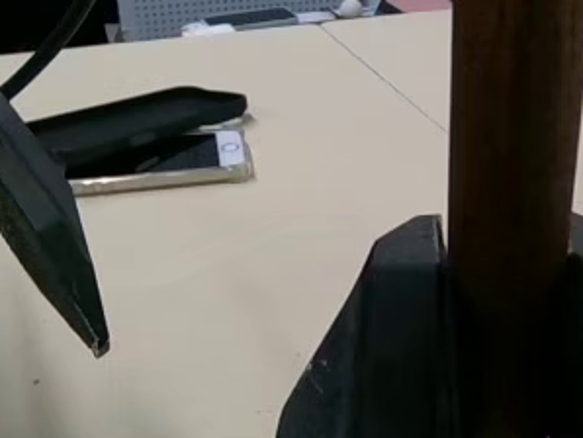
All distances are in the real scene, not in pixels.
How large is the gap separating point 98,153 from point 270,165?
9.7cm

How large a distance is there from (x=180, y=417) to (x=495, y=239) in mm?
242

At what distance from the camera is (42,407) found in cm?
30.6

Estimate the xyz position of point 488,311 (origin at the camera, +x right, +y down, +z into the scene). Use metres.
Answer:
(0.020, 0.009, 0.076)

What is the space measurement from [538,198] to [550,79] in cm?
1.1

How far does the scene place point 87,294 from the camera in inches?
6.42

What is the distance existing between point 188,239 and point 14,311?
8.6 cm

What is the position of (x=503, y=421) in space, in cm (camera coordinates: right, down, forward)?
(2.2, 2.1, 8.0)

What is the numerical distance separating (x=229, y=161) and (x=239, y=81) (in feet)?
0.468

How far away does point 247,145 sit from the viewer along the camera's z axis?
18.68 inches

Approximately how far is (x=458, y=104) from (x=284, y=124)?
442mm

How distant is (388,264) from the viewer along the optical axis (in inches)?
3.06

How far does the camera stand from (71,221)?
168mm

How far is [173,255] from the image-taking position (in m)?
0.387

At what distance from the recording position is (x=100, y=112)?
48.9cm

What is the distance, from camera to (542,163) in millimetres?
69

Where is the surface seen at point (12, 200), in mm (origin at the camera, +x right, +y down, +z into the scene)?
(-58, -4, 175)

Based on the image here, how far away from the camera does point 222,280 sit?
36.6 centimetres
